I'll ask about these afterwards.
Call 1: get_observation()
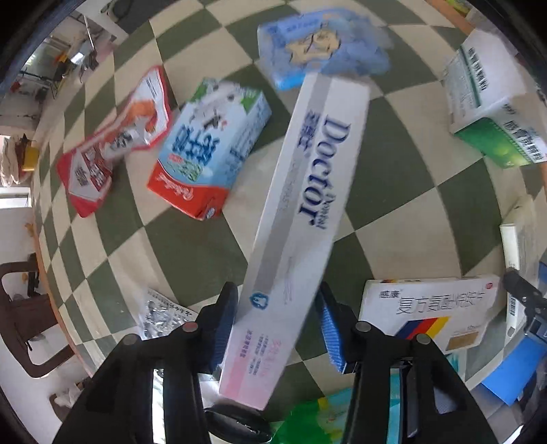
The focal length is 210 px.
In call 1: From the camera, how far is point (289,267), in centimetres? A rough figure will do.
9 centimeters
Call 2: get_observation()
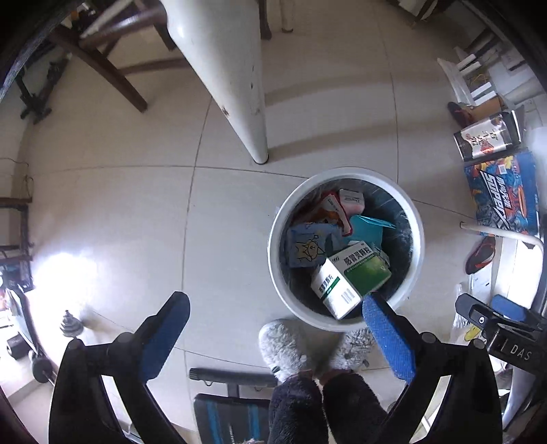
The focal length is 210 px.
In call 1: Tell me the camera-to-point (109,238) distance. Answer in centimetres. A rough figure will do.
24 centimeters
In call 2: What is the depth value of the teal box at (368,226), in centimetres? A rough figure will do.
34 centimeters
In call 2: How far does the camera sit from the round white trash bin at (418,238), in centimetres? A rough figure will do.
27 centimeters
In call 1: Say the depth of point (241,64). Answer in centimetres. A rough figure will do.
21 centimeters
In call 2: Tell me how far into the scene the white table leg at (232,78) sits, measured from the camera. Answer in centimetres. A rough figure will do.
15 centimeters
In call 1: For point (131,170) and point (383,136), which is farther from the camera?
Point (131,170)
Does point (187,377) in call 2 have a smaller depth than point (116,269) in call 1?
No
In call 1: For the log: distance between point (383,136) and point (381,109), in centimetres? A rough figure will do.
4 centimeters
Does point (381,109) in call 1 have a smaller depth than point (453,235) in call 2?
Yes
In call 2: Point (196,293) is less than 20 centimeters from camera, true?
No
